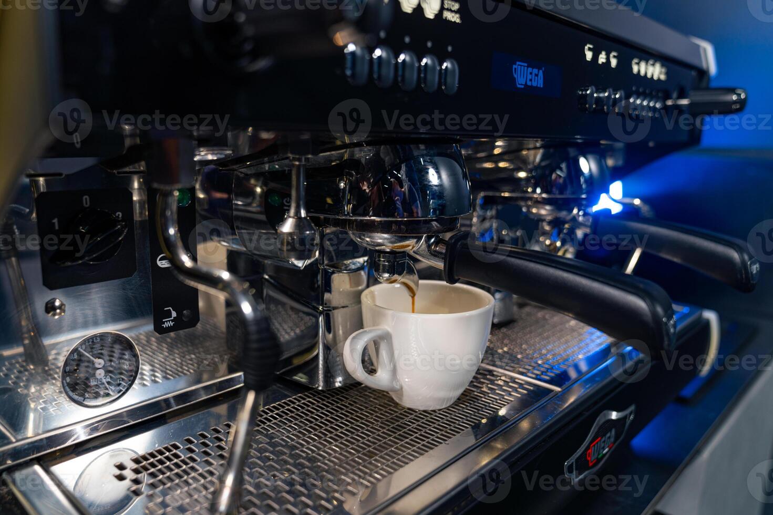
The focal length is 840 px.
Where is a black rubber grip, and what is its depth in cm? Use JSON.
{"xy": [569, 288], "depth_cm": 45.1}
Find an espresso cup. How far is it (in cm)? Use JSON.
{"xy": [422, 341], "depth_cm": 49.7}
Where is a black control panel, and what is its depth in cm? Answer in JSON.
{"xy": [86, 236], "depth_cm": 45.4}
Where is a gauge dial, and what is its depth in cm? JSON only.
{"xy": [100, 369], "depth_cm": 47.8}
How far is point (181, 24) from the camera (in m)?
0.33
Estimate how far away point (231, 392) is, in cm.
54.0
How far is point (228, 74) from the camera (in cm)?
34.3
